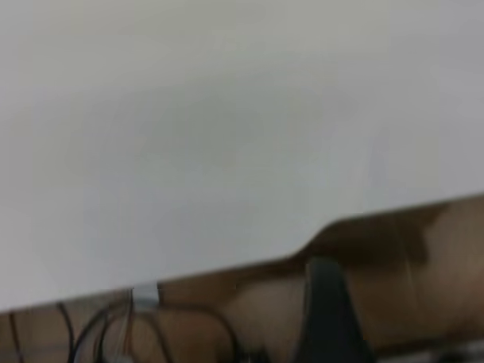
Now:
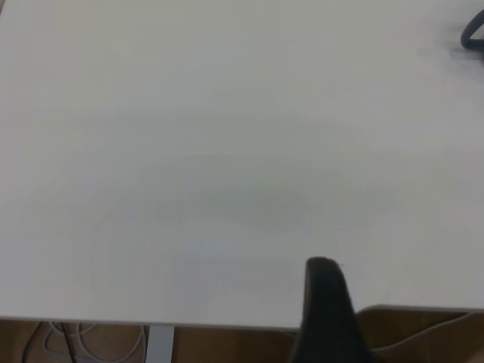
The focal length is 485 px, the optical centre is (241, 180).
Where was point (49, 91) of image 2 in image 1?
out of view
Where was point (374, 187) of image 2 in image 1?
[318, 92]
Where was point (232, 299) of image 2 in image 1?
[193, 243]
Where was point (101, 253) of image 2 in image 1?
[44, 226]
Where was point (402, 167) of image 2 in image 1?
[344, 65]
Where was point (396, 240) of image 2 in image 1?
[349, 145]
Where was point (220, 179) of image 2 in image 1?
[153, 118]
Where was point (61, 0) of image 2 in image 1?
out of view
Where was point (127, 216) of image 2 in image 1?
[61, 180]
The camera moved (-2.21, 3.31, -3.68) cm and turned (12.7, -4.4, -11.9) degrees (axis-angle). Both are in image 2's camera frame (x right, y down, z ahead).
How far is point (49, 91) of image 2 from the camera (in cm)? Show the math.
Match in image 1: out of view, so can't triangulate
Depth ~ 56.2 cm
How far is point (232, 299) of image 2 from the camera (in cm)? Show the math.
Match in image 1: (193, 243)
Lens distortion: small
Corrected for the turn = (193, 243) rotated by (-12.7, 4.4, 11.9) degrees = (205, 348)
Parallax in y = 348 - 299 = 49 px
Pixels from centre = 348 - 180 = 168 px
Depth = (focal length * move down - pixels from centre * move ahead) / parallax = (485 * 3.31 - 168 * (-3.68)) / 49 = (1605.35 - (-618.24)) / 49 = 2223.59 / 49 = 45.4 cm
